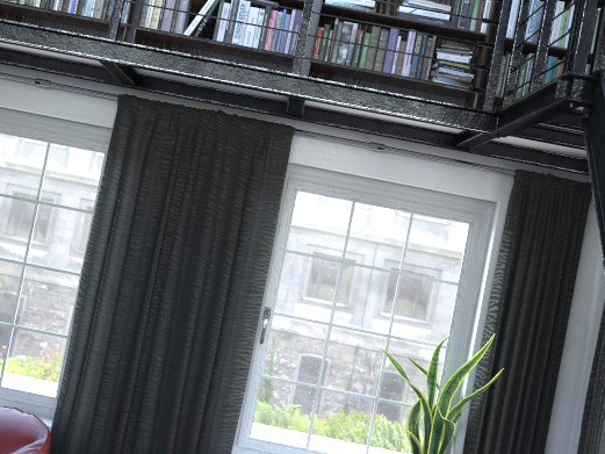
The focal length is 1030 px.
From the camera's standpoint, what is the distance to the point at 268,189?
5322 mm

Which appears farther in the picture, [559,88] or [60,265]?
[60,265]

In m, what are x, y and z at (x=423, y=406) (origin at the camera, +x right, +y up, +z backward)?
(0.62, -0.92, -5.39)

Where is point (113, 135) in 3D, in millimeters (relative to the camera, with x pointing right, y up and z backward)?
(-995, 482, -5344)

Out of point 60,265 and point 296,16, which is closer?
point 296,16

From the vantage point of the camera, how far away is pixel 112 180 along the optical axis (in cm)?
532

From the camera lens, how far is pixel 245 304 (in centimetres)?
531

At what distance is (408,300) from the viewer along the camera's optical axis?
5595 mm

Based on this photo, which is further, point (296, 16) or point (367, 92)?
point (296, 16)

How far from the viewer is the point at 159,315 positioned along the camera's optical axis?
528 cm

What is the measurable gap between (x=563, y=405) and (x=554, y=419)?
87mm

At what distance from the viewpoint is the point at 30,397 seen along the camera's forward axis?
5.51 metres

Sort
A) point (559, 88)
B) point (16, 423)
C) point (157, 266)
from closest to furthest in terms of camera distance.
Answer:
point (559, 88) < point (16, 423) < point (157, 266)

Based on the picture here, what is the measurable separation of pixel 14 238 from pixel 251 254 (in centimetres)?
133

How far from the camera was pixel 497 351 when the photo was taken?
5.39 m

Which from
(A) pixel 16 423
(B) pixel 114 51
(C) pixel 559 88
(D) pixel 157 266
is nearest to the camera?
(C) pixel 559 88

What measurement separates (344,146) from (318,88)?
956 millimetres

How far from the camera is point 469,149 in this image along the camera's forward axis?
17.6 ft

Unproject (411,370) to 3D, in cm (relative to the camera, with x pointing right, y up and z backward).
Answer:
(58, -77, -559)

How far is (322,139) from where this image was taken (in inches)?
214

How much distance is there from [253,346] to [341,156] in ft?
3.61

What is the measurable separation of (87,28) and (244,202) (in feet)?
4.12

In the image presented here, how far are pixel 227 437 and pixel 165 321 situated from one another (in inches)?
26.6
